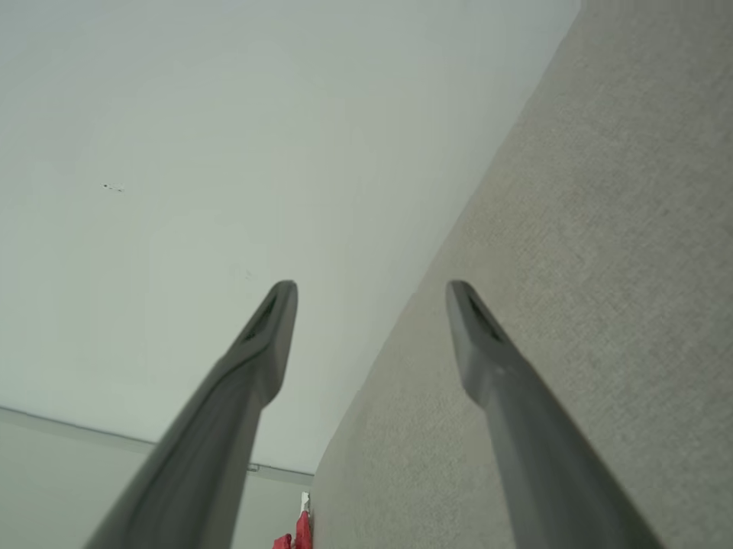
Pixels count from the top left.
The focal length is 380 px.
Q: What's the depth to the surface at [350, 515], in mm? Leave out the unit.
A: 444
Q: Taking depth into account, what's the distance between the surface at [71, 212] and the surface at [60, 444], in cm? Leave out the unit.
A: 69.1
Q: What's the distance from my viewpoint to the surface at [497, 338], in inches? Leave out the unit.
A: 3.3
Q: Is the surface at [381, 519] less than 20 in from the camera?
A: yep
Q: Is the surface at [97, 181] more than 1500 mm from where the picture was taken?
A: nope
